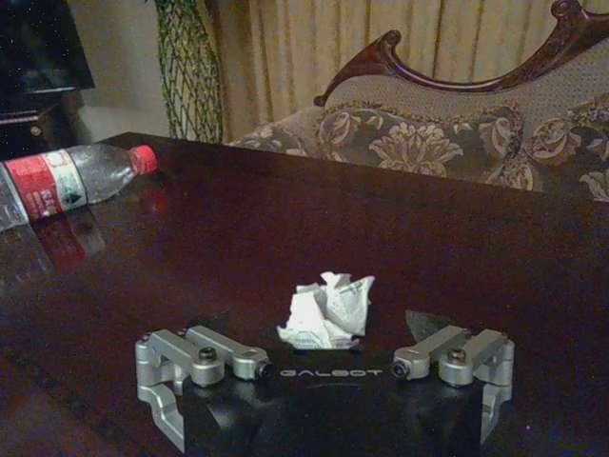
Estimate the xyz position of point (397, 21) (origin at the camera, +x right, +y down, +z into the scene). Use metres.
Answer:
(0.496, -1.072, 1.888)

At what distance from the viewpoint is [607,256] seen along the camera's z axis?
273 mm

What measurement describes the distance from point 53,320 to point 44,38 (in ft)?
7.135

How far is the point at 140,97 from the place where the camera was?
2.575 meters

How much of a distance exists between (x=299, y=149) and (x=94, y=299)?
1151mm

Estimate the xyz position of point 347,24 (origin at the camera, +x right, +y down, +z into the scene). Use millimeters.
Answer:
(259, -1130, 2019)

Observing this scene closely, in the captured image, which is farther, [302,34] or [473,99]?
[302,34]

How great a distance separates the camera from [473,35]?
175.5 centimetres

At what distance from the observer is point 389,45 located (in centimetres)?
148.1

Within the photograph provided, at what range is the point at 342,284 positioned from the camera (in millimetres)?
223

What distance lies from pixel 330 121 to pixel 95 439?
137.8cm

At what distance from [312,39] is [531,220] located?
214.1 cm

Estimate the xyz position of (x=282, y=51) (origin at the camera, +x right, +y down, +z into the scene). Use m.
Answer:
(-0.111, -1.097, 2.267)

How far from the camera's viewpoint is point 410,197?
0.377 m

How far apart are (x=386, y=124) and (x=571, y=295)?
3.928 feet

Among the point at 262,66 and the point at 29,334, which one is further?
the point at 262,66

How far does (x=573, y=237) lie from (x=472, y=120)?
42.79 inches

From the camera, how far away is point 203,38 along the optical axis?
184.8 cm

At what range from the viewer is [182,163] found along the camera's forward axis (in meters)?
0.519

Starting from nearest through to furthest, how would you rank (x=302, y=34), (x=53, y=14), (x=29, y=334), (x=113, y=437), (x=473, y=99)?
(x=113, y=437) → (x=29, y=334) → (x=473, y=99) → (x=53, y=14) → (x=302, y=34)

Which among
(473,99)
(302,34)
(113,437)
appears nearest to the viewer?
(113,437)

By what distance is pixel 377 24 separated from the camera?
6.374 ft
